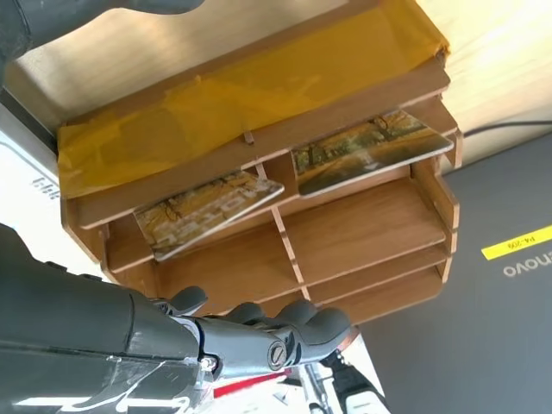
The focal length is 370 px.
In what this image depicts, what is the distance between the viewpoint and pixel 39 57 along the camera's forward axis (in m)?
0.164

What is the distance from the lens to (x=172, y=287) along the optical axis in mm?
252

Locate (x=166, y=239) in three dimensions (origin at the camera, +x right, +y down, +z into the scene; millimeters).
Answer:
(-40, 12, 133)

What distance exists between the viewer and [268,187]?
0.469ft

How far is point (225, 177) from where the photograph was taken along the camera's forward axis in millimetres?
177

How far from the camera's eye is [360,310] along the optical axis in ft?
0.916

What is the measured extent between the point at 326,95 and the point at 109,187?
116 millimetres

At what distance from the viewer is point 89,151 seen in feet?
0.615

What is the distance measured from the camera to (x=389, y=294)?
28.2cm

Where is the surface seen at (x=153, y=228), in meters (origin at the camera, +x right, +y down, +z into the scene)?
(-0.050, 0.009, 0.147)

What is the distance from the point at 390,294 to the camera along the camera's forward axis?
0.282 m

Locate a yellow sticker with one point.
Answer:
[523, 242]
